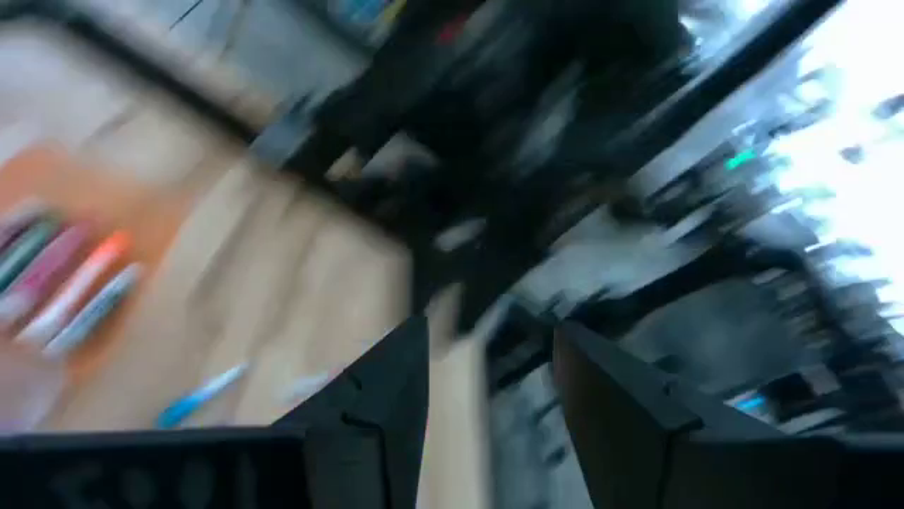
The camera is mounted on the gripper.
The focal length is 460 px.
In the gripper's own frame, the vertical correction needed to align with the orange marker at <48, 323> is 11.1 cm down.
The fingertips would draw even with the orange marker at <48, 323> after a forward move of 21.6 cm.
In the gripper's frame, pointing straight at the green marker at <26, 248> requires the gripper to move down.
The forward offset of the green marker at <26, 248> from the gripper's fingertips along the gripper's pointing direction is 25.5 cm.
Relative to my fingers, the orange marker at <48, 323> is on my left.
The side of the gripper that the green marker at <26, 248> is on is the left.
